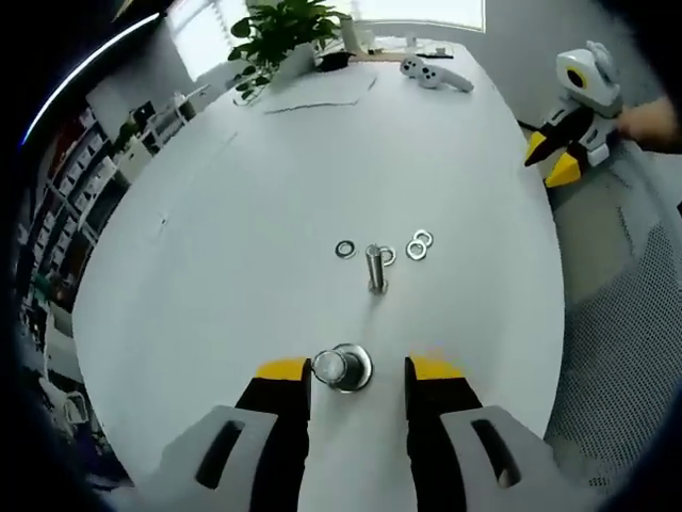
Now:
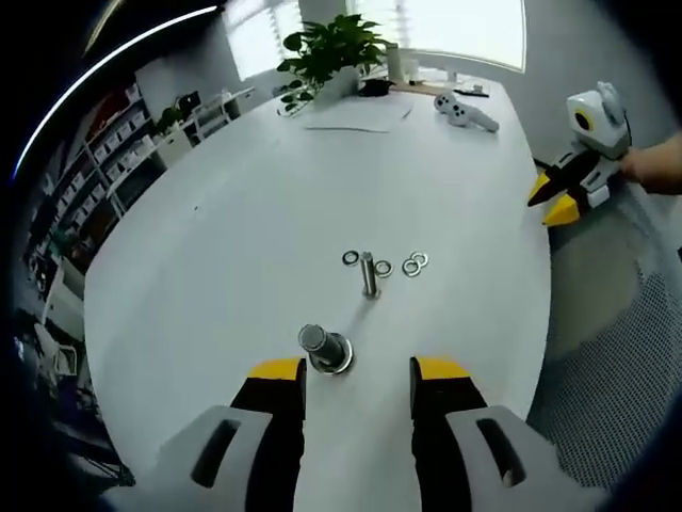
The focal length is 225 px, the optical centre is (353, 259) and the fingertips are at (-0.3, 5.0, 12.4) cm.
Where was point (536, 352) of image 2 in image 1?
[556, 322]
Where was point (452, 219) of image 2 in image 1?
[447, 189]
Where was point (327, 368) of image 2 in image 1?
[347, 385]
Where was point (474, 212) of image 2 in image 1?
[469, 179]
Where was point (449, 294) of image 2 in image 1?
[461, 276]
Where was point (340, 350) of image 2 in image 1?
[358, 364]
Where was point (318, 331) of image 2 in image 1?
[336, 358]
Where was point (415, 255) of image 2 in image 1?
[418, 234]
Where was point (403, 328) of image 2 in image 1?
[417, 320]
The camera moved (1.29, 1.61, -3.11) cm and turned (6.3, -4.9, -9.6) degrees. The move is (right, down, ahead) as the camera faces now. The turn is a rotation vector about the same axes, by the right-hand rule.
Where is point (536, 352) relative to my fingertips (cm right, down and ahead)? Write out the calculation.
Match in image 1: (556, 322)
Lens distortion: too large to triangulate
Depth by eye ≈ 15.0 cm
Right of the camera ≈ 17.8 cm
Down from the camera ≈ 9.0 cm
Offset = (right, down, depth) − fingertips = (17.8, 9.0, 15.0) − (-0.3, 5.0, 12.4) = (18.1, 4.0, 2.6) cm
Between the fingers? no
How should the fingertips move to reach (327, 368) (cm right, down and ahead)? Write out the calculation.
Match in image 1: (347, 385)
Lens distortion: large, but it has little effect on this depth
Corrected for the turn = (347, 385) rotated by (-6.3, 4.9, 9.6) degrees = (342, 418)
Shift in y = 418 − 368 = 50 px
Pixels from centre = 418 − 259 = 159 px
Depth = (focal length × move down − pixels from centre × move ahead) ÷ shift = (225 × 1.61 − 159 × (-3.11)) ÷ 50 = (362.25 − (-494.49)) ÷ 50 = 856.74 ÷ 50 = 17.1 cm
Right of the camera ≈ -2.2 cm
Down from the camera ≈ 9.0 cm
Offset = (right, down, depth) − fingertips = (-2.2, 9.0, 17.1) − (-0.3, 5.0, 12.4) = (-1.9, 4.0, 4.7) cm
Between the fingers? no
